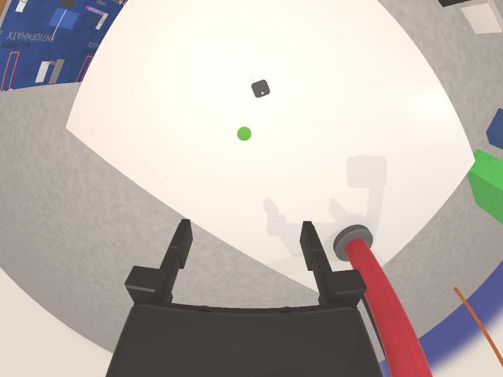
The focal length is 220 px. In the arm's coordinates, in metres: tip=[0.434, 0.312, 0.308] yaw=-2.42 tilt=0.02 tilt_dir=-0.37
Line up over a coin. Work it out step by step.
Coin: at (244, 133)
Going straight down, the gripper lands at: (249, 147)
Offset right in the image ≈ -0.009 m
Offset up in the image ≈ 0.024 m
Image right, in the arm's axes = (cos(yaw), sin(yaw)) = (cos(-2.42), sin(-2.42)) = (-0.751, -0.661)
Image up, in the arm's axes = (-sin(yaw), cos(yaw)) = (0.661, -0.751)
Move = offset right · image right + offset up · image up = -0.009 · (-0.751, -0.661) + 0.024 · (0.661, -0.751) = (0.023, -0.012) m
New position = tip + move = (0.434, 0.312) + (0.023, -0.012) = (0.457, 0.300) m
Distance to move = √(0.023² + (-0.012)²) = 0.026 m
Already lined up (within 0.02 m)? 0.026 ≥ 0.02, so no
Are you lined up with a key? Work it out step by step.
Key: at (259, 86)
Going straight down, the gripper lands at: (249, 147)
Offset right in the image ≈ 0.013 m
Offset up in the image ≈ 0.100 m
Image right, in the arm's axes = (cos(yaw), sin(yaw)) = (cos(-2.42), sin(-2.42)) = (-0.751, -0.661)
Image up, in the arm's axes = (-sin(yaw), cos(yaw)) = (0.661, -0.751)
Move = offset right · image right + offset up · image up = 0.013 · (-0.751, -0.661) + 0.100 · (0.661, -0.751) = (0.056, -0.084) m
New position = tip + move = (0.434, 0.312) + (0.056, -0.084) = (0.490, 0.228) m
Distance to move = √(0.056² + (-0.084)²) = 0.101 m
Lined up (within 0.02 m)? 0.101 ≥ 0.02, so no
